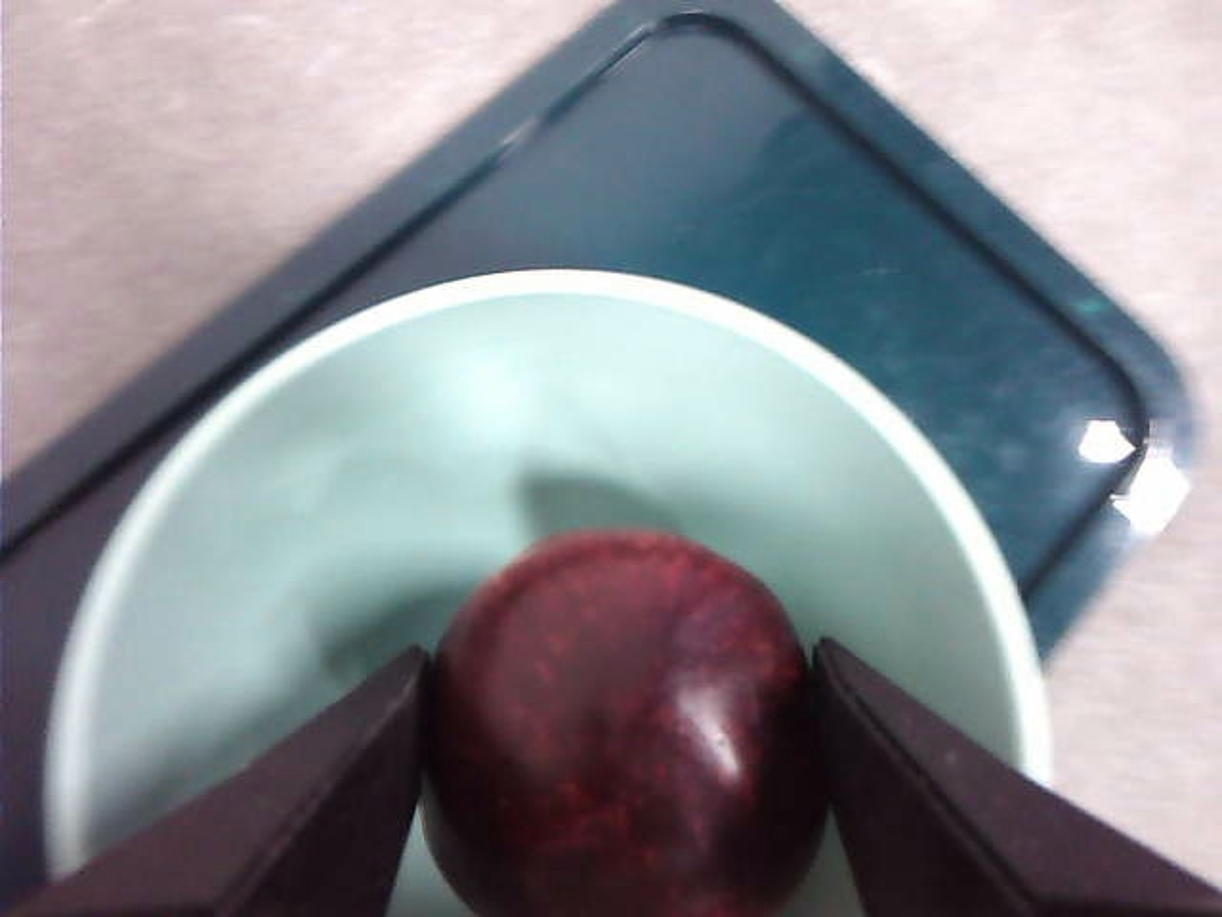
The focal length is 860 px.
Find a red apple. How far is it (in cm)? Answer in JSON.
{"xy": [625, 768], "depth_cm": 9.7}
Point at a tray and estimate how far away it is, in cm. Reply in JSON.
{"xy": [694, 144], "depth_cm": 19.8}
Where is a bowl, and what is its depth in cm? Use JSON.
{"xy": [472, 419], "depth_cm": 14.7}
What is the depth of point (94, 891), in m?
0.07
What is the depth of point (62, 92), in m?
0.19
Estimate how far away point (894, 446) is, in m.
0.12
